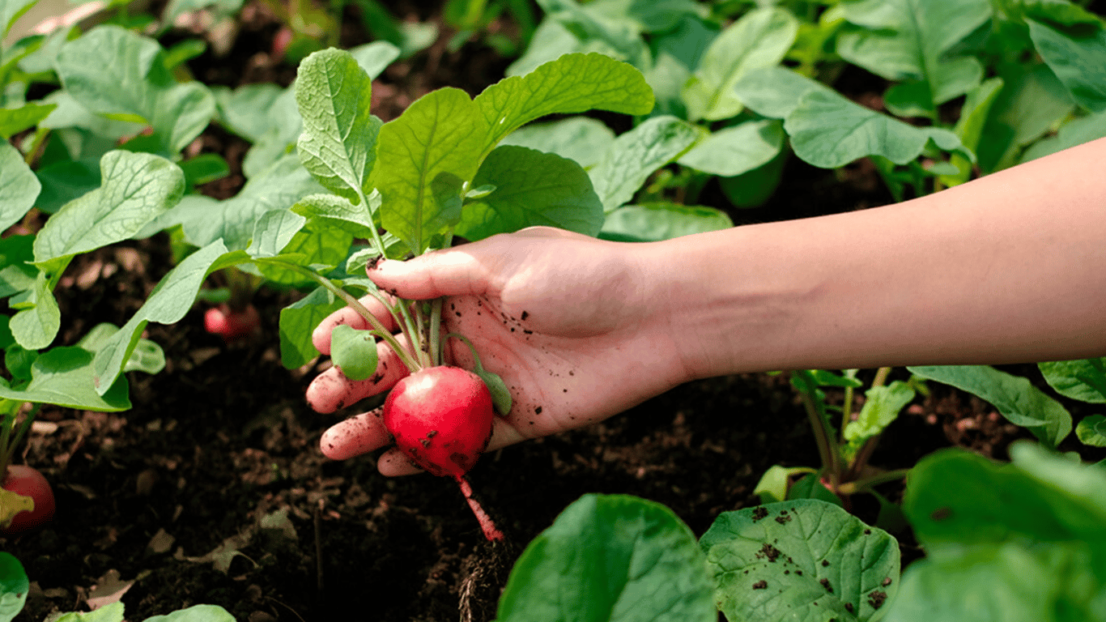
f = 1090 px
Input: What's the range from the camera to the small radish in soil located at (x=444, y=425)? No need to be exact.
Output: I'd estimate 0.45 metres.
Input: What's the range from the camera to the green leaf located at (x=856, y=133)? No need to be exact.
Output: I'd estimate 0.54 metres.
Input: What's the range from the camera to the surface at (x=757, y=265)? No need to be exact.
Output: I'd estimate 0.46 metres.
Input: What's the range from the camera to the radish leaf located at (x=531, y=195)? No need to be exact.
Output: I'd estimate 0.48 metres.
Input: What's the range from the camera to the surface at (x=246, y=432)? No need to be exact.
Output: I'd estimate 0.56 metres.
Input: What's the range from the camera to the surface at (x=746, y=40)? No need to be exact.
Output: I'd estimate 0.64 metres.
